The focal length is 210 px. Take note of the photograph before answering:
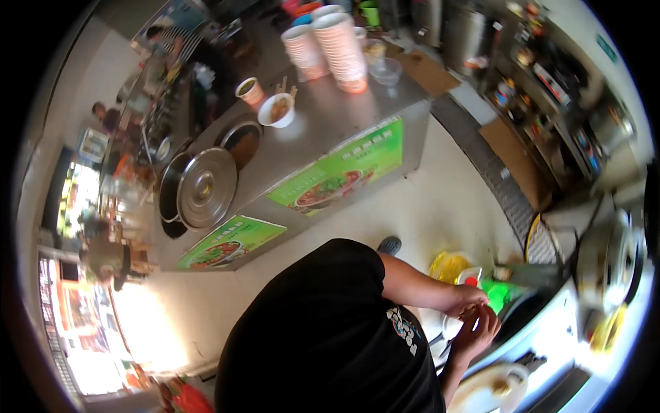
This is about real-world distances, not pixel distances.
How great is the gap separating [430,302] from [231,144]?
1.13 metres

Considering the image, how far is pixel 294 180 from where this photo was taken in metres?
0.82

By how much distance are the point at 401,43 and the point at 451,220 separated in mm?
1707

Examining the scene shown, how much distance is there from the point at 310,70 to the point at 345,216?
1.01 m

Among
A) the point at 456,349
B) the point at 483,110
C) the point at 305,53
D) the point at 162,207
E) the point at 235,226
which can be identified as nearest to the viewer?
the point at 456,349

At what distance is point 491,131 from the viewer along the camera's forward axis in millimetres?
1154

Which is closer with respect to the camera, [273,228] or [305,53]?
[305,53]

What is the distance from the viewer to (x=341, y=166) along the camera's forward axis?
2.866 feet

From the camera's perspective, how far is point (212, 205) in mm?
854

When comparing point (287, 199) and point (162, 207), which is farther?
point (162, 207)

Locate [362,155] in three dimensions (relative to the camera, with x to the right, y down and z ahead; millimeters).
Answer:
(107, -233, 858)

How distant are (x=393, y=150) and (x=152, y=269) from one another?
3137 mm

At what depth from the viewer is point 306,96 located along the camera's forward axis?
35.70 inches

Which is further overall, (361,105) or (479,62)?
(479,62)

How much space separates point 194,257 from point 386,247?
1.13m

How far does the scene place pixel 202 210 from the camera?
0.86 m

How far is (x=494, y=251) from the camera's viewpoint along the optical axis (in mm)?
1065

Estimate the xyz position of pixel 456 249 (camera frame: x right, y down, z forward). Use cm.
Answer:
(76.1, 23.9, 119.0)

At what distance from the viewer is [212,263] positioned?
3.829 ft

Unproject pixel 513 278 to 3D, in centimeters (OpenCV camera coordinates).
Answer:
(107.5, 40.1, 90.9)

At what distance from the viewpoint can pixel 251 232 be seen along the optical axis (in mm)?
1060

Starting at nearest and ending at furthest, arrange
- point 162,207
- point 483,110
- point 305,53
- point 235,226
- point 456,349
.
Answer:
point 456,349 < point 305,53 < point 235,226 < point 162,207 < point 483,110

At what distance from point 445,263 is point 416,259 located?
11.09 inches
